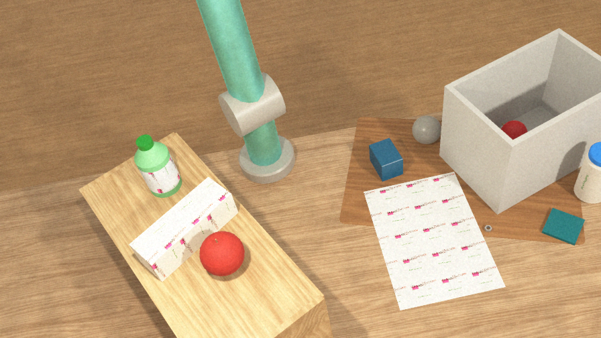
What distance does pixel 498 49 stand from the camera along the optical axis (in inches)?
102.34

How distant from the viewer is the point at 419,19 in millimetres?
2805

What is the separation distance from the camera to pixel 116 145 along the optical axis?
8.343 ft

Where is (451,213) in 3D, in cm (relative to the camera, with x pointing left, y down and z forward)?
(-32.4, 9.6, 126.6)

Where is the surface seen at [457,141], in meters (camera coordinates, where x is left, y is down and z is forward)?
(-0.336, -0.058, 1.259)

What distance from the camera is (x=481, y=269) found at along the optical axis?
46.22 inches

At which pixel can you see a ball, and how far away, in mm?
[426,129], 1346 mm

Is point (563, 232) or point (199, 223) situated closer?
point (199, 223)

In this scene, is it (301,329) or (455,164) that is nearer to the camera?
(301,329)

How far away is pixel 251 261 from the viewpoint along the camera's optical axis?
1049mm

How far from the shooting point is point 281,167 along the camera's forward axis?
4.476ft

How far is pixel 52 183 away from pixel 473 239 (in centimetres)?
102.0

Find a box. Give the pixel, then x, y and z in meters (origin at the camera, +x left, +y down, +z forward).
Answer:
(184, 228), at (0.204, 0.104, 1.037)

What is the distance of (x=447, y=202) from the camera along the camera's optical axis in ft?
4.21

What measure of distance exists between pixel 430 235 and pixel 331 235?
211mm

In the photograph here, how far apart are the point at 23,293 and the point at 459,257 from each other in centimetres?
93.5

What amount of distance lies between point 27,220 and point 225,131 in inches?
46.54

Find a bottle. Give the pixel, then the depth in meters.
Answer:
(157, 167), 1.100 meters

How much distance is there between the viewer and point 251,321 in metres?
0.98

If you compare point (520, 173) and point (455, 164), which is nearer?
point (520, 173)
